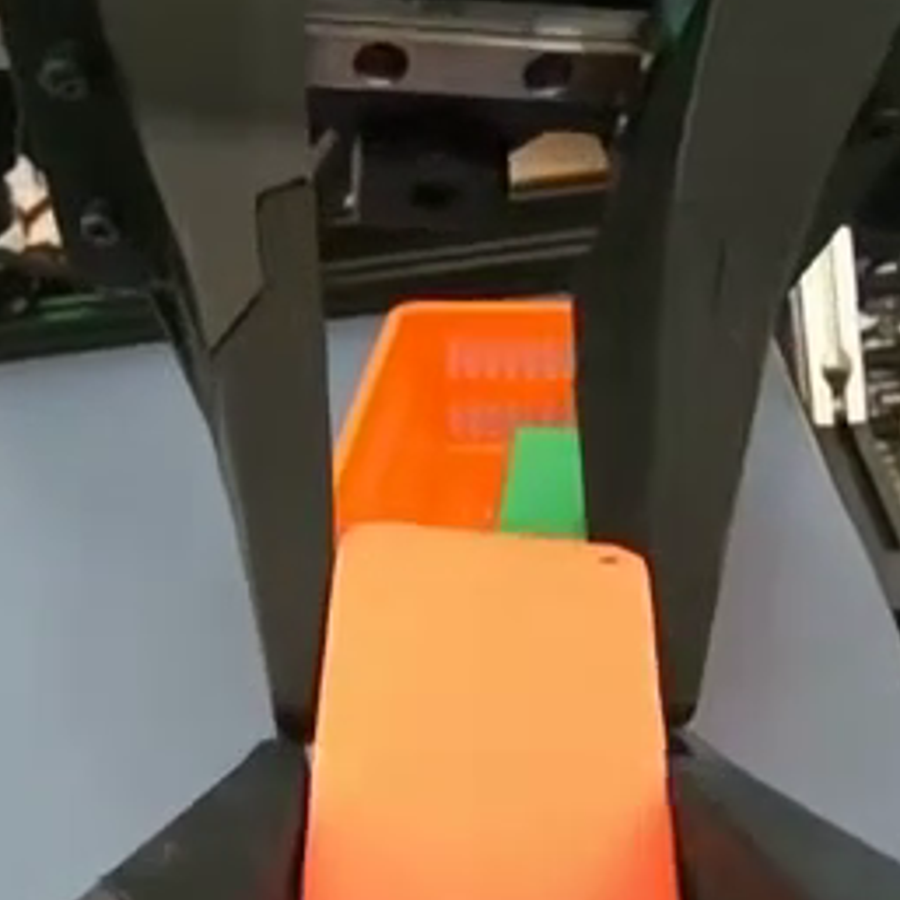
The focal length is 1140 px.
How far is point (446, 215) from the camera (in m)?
0.158
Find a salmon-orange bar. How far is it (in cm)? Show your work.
Pixel: (488, 810)
Edge pixels: (315, 736), (664, 765)
Apparent span = sqrt((664 - 315)^2 + (765 - 736)^2) = 350 px
True span: about 3.1 cm
Depth = focal length * true span / apparent span = 1140 * 3.1 / 350 = 10.1 cm
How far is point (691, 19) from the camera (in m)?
0.113
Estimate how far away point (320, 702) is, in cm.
11.1
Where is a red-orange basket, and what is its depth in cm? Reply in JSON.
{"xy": [467, 383], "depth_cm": 42.3}
